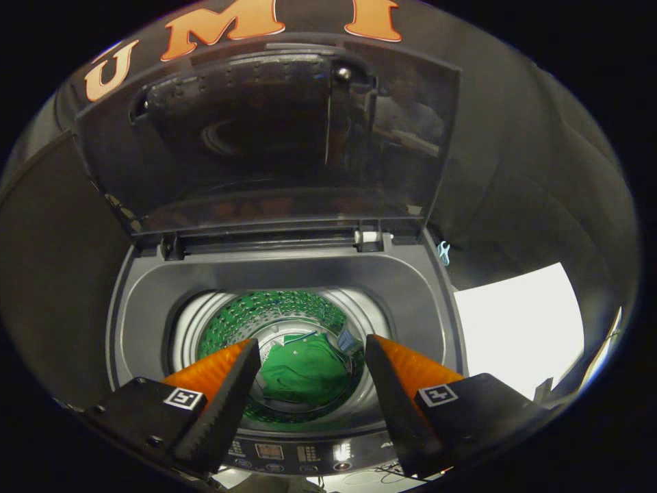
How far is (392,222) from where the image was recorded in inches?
10.40

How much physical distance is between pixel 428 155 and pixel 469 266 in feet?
3.566

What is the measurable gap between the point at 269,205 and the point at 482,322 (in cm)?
59.5

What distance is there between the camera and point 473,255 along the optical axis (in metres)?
0.967

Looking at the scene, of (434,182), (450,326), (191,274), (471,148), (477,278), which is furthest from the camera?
(477,278)

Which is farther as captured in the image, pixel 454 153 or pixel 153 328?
pixel 454 153

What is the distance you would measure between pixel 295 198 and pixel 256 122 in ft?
0.343

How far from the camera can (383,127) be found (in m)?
0.172

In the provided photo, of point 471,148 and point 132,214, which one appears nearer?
point 132,214

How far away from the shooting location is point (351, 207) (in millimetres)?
248

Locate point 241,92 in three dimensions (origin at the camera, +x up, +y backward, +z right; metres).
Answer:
(0.154, -0.132, -0.071)

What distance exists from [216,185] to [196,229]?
0.263ft

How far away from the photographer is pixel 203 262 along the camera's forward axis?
247 mm

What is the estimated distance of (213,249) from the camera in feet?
0.857

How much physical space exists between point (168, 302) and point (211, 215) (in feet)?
0.545

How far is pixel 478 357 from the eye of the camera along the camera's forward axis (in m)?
0.376

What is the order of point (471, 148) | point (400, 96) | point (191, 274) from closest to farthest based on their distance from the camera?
point (400, 96)
point (191, 274)
point (471, 148)

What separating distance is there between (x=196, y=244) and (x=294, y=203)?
151 millimetres

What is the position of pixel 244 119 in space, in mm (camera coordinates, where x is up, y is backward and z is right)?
(132, -155, -72)

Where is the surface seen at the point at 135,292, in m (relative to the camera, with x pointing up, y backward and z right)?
(-0.066, -0.191, -0.243)

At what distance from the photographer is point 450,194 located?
777mm

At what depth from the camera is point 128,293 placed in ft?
0.612

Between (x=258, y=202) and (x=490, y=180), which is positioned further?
(x=490, y=180)
